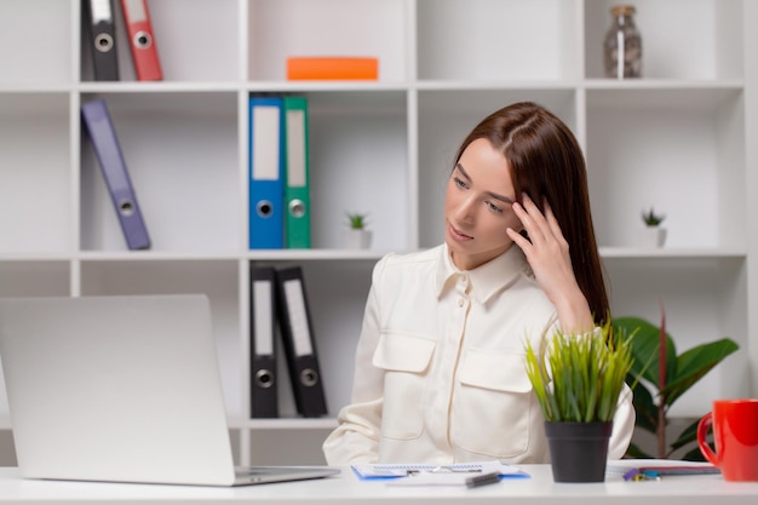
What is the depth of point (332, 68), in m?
2.857
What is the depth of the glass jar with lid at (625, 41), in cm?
288.9
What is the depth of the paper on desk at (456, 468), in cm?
134.1
